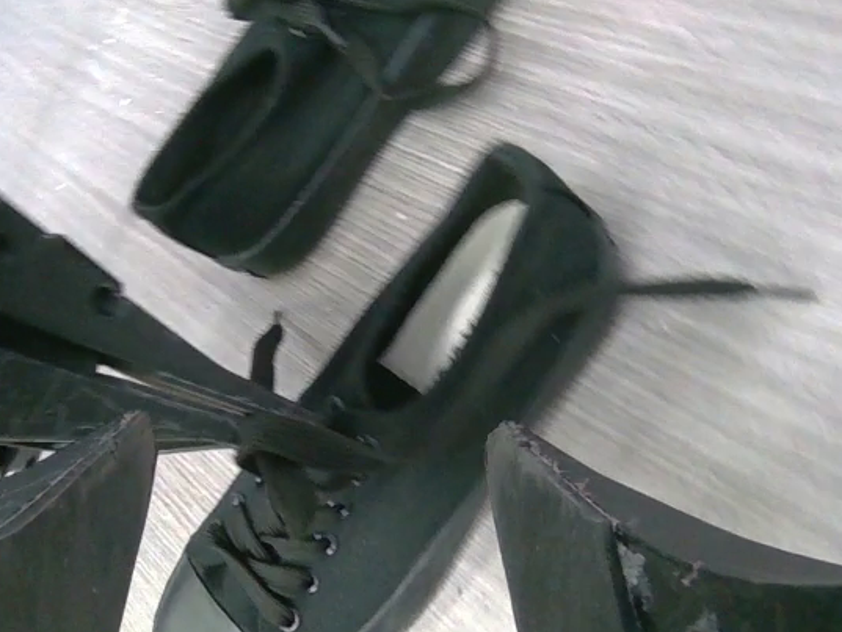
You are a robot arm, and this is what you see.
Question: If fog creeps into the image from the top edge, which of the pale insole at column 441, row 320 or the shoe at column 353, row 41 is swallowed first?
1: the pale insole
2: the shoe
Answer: 2

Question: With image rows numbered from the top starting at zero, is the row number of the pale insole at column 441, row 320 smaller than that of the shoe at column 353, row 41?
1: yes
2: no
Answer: 2

